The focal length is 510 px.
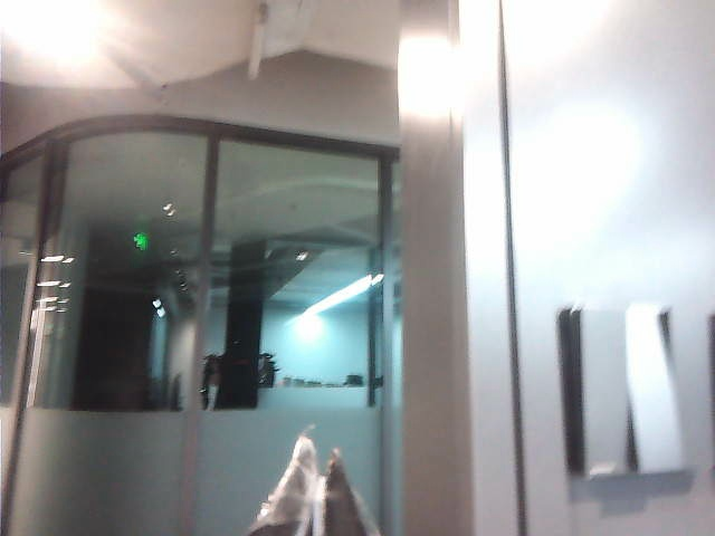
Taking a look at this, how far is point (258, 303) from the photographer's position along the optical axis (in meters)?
2.73

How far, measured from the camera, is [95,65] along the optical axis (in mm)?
2161

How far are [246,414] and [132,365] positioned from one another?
618 mm

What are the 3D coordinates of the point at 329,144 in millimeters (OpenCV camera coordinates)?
(-208, -683, 2773)

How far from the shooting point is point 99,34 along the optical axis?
6.266ft

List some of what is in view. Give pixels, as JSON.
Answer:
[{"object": "switch plate", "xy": [632, 390]}, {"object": "dark-framed glass partition", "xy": [212, 269]}]

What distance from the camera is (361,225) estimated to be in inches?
115.31

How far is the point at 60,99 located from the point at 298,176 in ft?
3.98

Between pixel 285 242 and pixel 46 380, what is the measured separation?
53.02 inches

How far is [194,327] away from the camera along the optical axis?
2.64 metres

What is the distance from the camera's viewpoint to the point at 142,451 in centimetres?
242.1

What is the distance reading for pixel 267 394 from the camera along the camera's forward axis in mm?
2634

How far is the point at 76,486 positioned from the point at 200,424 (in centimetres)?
59.8

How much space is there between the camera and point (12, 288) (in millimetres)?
2608

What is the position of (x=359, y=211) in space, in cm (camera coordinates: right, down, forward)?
(-4.5, -33.5, 293.4)
